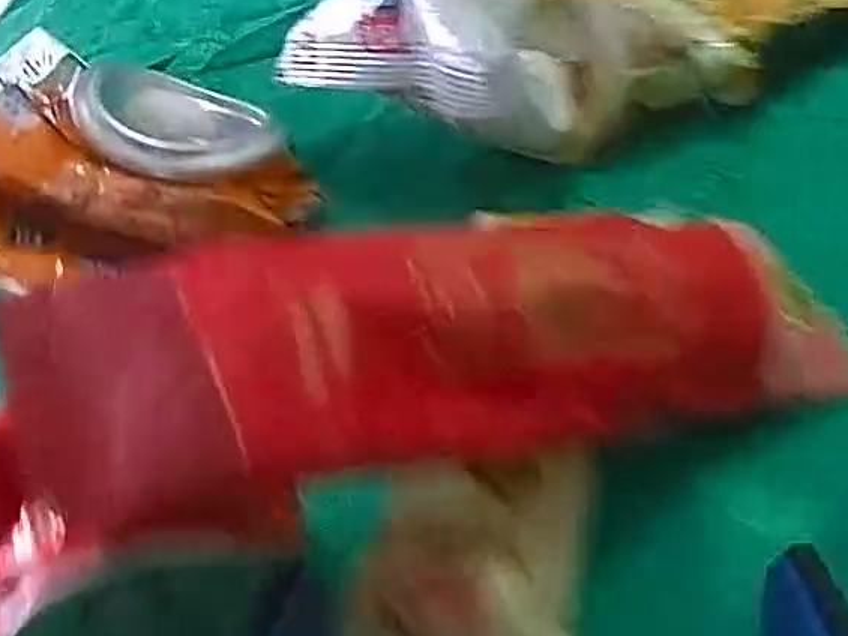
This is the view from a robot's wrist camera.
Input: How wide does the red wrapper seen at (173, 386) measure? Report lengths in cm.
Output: Maybe 3.0 cm.
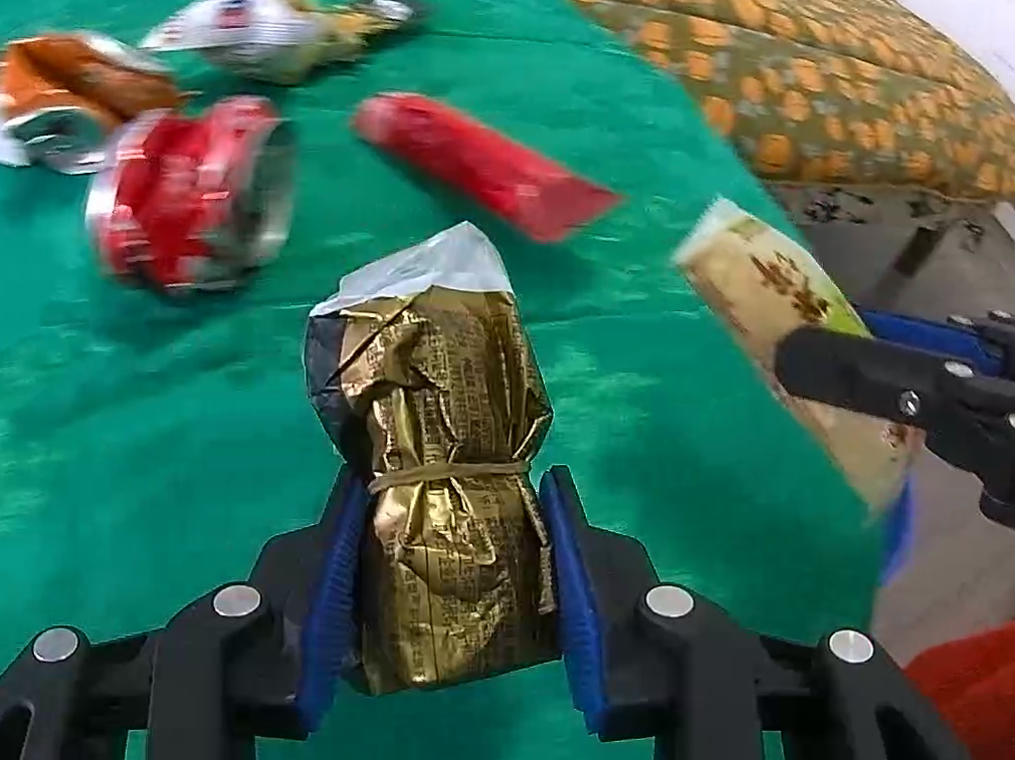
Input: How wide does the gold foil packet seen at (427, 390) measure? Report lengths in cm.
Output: Maybe 3.5 cm.
